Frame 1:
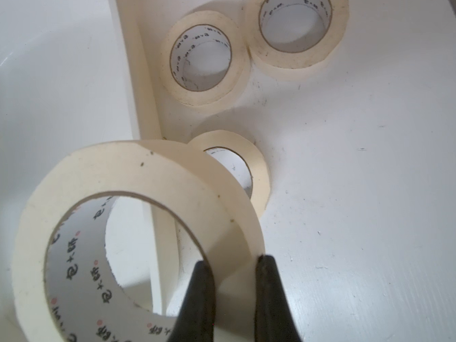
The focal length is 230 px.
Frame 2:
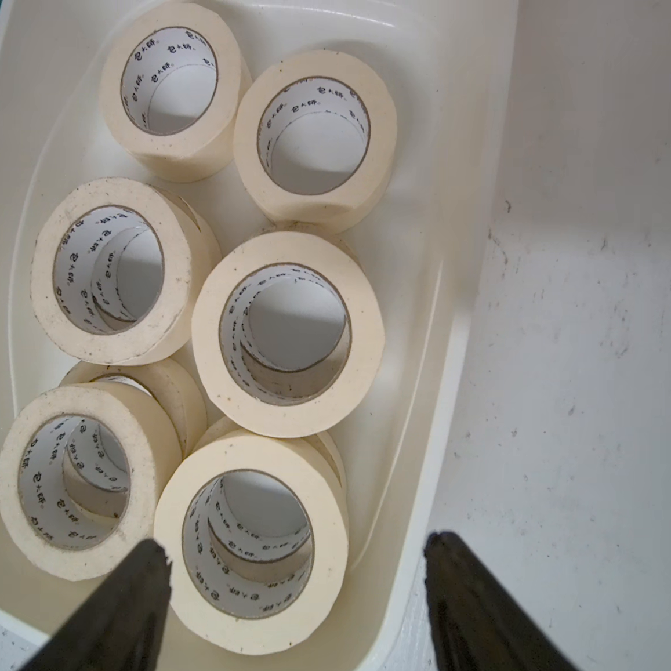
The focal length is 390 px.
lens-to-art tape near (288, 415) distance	23.1 cm
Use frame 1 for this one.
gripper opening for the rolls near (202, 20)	11.8 cm
